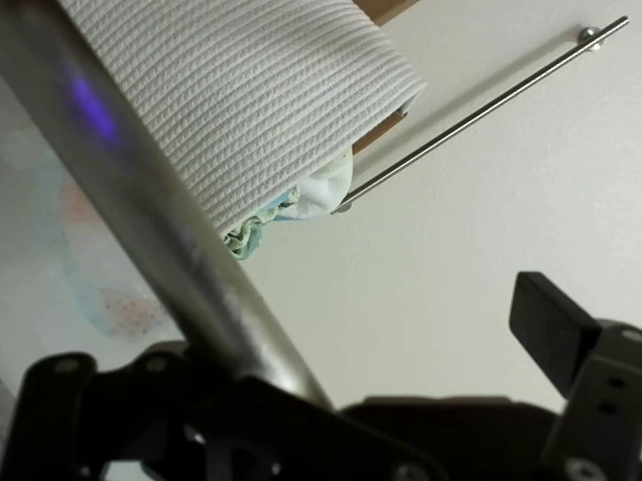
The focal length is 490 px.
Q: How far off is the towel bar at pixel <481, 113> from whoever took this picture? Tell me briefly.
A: The towel bar at pixel <481, 113> sits about 0.973 metres away.
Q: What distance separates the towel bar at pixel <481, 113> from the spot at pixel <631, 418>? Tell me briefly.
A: Roughly 0.964 metres.
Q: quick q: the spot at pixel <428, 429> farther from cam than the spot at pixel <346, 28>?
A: nope
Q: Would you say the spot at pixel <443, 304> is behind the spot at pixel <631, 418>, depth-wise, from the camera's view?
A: yep
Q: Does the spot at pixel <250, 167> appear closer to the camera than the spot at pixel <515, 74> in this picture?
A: yep
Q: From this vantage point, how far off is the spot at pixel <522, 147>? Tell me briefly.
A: Looks like 1.004 metres.
